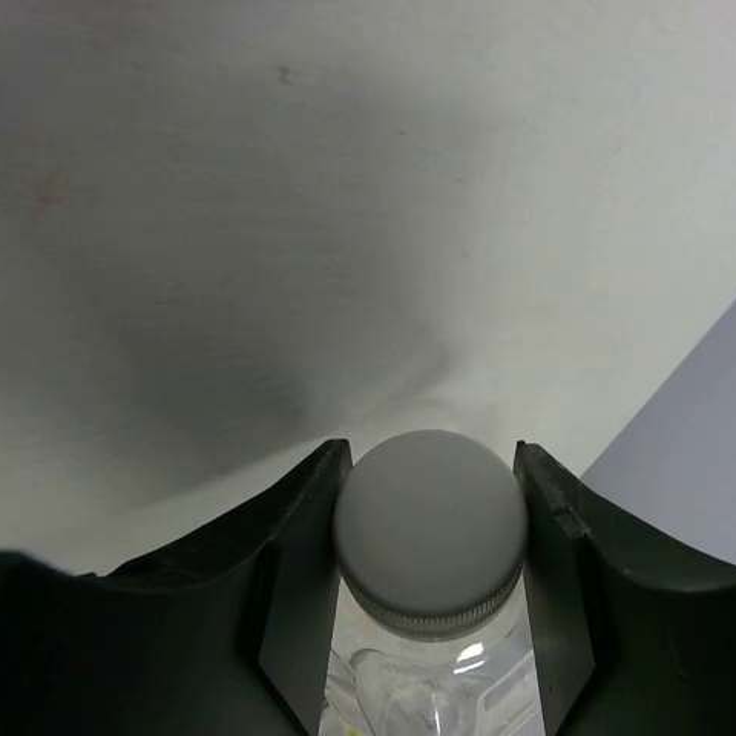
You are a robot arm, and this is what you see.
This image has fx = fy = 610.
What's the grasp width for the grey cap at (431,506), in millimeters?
37 mm
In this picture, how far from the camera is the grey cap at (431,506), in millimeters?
118 mm
